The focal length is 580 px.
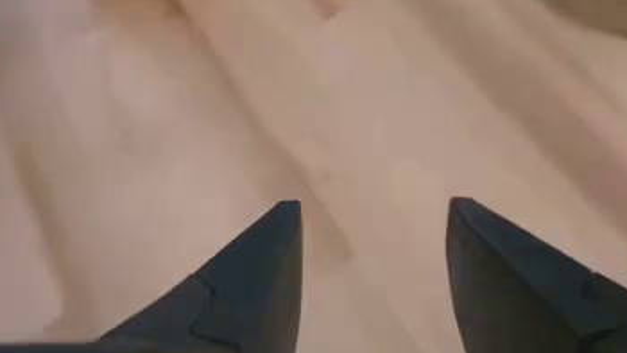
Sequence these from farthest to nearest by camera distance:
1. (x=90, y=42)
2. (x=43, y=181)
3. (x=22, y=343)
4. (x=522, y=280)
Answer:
1. (x=90, y=42)
2. (x=43, y=181)
3. (x=22, y=343)
4. (x=522, y=280)

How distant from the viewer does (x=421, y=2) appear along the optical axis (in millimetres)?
354

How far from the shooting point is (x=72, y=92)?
37.0 cm

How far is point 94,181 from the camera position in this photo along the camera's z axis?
0.34m

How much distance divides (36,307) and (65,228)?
0.04 metres

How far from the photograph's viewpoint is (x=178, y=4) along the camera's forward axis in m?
0.39

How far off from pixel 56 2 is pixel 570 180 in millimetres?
359

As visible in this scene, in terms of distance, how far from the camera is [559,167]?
29.3cm

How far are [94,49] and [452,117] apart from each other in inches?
9.39

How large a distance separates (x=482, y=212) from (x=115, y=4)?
365mm

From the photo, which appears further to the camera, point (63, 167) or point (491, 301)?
point (63, 167)

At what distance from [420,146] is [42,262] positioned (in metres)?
0.21

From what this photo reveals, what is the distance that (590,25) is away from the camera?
326 mm

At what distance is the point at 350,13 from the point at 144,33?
138 mm

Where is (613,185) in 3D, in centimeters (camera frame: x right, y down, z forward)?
(14.8, 0.4, 28.5)

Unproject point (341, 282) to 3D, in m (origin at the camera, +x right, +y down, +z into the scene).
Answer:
(0.014, 0.050, 0.287)

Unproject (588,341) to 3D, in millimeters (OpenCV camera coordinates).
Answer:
(29, 17, 62)

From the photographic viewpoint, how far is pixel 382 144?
0.32m

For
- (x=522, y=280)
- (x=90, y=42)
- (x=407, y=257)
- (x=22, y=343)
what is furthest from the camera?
(x=90, y=42)

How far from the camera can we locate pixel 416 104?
1.061 ft

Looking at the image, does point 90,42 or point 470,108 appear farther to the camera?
point 90,42

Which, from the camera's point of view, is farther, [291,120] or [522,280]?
[291,120]

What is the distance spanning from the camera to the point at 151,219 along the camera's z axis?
31.9cm
